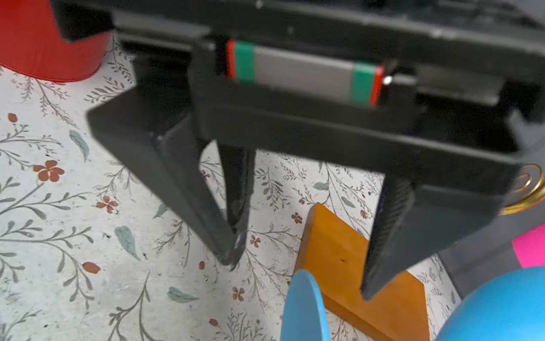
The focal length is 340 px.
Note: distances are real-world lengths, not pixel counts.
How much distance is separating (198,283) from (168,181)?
231mm

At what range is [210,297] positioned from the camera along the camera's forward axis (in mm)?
305

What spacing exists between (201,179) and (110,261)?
0.209 m

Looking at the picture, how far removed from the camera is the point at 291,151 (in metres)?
0.074

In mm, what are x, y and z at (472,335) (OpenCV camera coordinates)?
(76, 59, 113)

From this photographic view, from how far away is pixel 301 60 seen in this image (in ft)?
0.216

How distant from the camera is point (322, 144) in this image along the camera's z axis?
0.233ft

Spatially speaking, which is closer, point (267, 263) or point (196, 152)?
point (196, 152)

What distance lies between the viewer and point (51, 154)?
0.309m

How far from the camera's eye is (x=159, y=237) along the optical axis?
12.35 inches

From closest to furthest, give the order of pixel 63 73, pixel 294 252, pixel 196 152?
1. pixel 196 152
2. pixel 63 73
3. pixel 294 252

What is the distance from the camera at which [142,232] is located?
0.309 meters

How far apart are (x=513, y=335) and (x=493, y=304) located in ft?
0.044

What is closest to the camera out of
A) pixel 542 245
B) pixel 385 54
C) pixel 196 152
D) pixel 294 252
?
pixel 385 54

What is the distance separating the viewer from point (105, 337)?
0.249 metres

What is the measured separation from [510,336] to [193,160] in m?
0.123

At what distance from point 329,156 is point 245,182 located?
0.074 m

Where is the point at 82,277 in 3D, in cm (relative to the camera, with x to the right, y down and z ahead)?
(-13.2, 7.2, 26.5)

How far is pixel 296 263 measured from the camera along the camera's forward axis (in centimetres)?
37.9

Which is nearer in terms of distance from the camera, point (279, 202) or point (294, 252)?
point (294, 252)

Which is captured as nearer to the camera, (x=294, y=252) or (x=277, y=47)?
(x=277, y=47)

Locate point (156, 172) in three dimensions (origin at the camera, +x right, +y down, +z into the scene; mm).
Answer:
(-29, 1, 95)
